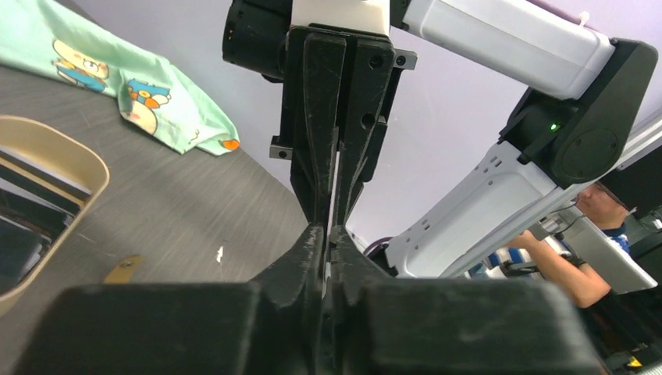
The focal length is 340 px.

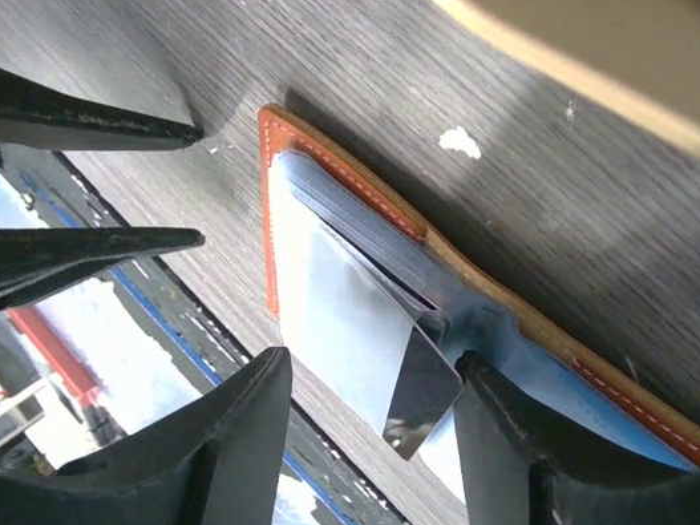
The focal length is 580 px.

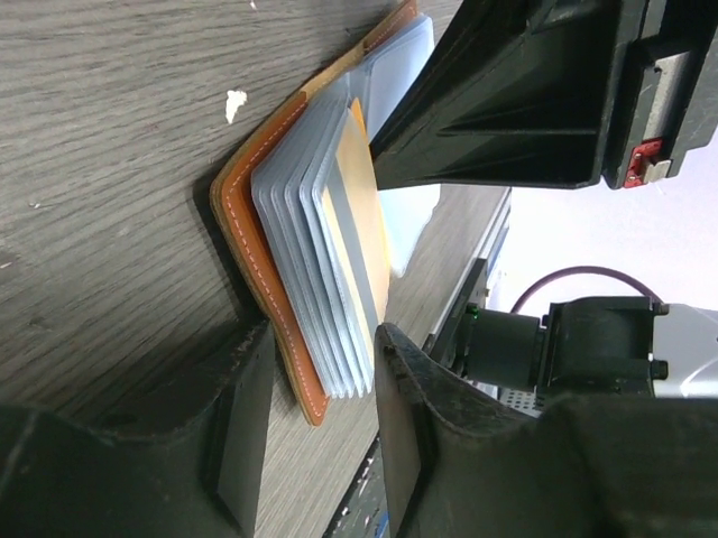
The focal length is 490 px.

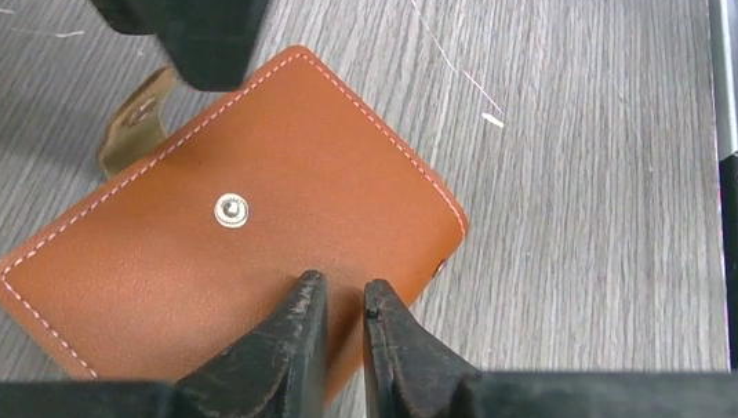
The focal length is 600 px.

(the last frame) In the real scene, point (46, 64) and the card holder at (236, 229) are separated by 88 millimeters, point to point.
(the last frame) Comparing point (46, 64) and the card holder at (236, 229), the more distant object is point (46, 64).
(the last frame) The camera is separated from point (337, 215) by 158 millimeters.
